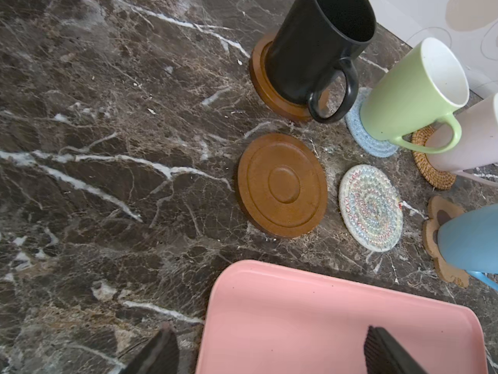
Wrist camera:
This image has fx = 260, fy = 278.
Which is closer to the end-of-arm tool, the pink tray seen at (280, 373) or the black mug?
the pink tray
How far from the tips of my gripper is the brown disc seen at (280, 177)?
about 19.8 cm
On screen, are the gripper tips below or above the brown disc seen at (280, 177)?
below
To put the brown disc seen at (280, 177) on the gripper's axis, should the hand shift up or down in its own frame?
down
